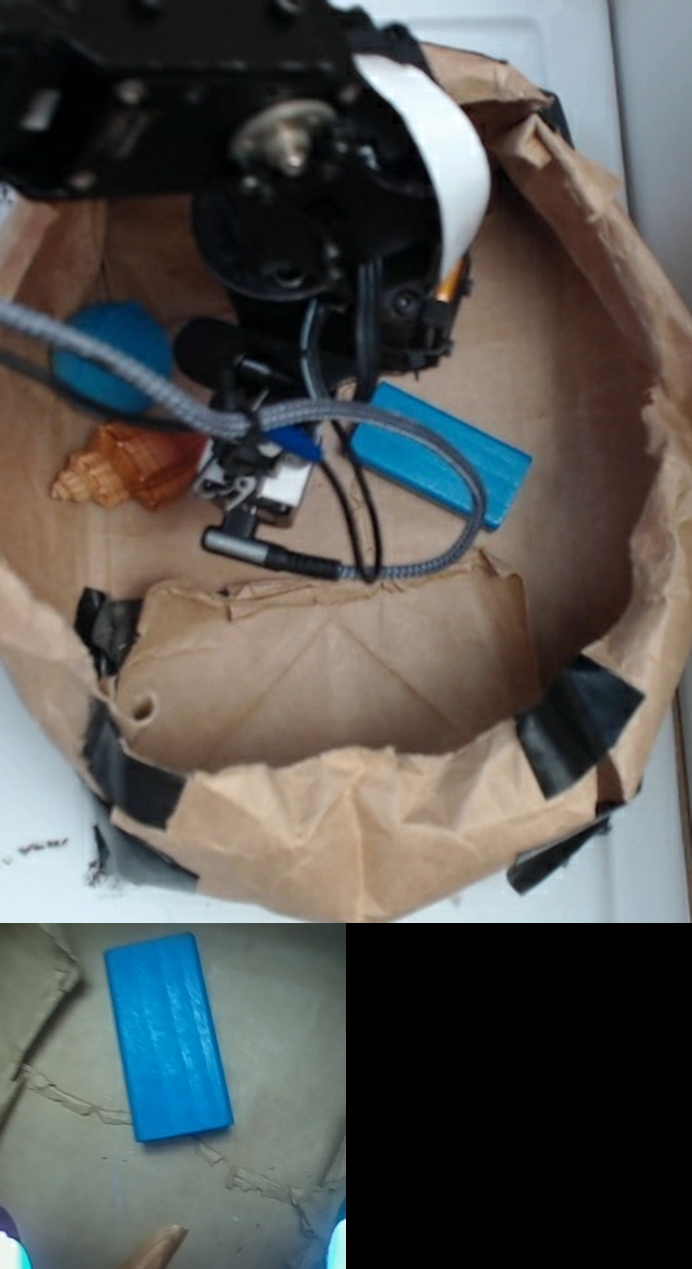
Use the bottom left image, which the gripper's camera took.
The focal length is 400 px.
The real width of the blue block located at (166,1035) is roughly 3 centimetres.
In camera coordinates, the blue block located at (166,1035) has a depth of 12 centimetres.
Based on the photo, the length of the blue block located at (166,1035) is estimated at 6 centimetres.
